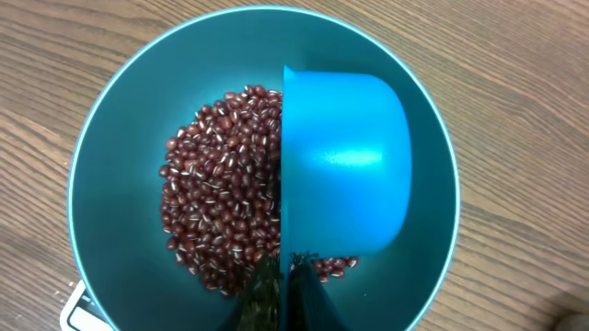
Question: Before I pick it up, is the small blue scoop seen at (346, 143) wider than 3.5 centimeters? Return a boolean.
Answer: true

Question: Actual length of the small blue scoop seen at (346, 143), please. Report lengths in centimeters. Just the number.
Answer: 7.1

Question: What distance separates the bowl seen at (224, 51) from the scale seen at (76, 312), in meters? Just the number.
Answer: 0.192

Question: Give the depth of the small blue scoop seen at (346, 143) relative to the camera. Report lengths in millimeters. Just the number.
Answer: 101

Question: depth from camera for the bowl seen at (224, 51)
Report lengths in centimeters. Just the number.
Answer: 15.5

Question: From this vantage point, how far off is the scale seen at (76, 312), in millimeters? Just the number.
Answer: 193

